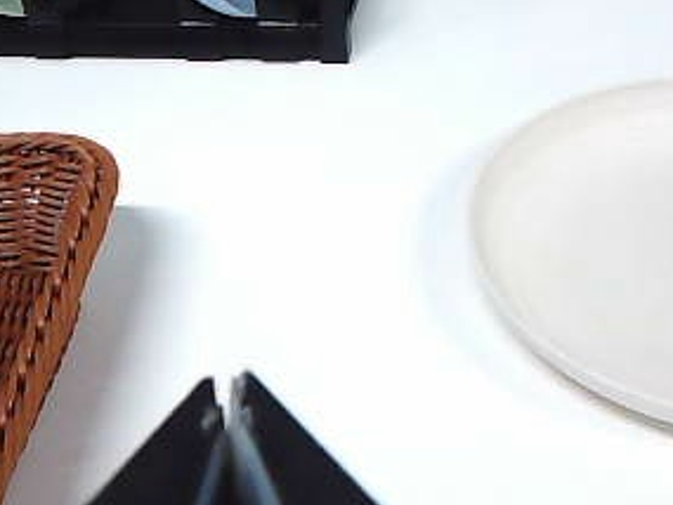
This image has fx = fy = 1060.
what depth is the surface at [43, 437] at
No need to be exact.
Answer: 0.42 metres
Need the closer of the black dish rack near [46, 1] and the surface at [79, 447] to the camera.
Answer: the surface at [79, 447]
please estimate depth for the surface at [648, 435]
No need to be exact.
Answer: 0.40 metres
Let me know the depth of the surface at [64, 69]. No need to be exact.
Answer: 0.62 metres
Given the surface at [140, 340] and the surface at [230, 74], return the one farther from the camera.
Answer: the surface at [230, 74]
